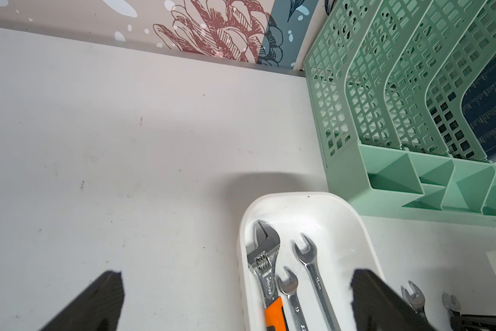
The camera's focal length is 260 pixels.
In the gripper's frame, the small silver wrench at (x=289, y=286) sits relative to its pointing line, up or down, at 21.6 centimetres down.
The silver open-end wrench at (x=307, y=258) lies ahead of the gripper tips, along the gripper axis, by 17.6 centimetres.
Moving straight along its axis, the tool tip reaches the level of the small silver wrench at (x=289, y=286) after 14.4 centimetres.
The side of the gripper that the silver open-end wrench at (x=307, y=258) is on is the right.
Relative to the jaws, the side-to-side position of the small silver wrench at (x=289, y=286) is 6.4 centimetres right.
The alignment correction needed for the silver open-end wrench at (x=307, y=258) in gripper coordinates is 9.4 centimetres right and 20.7 centimetres down.
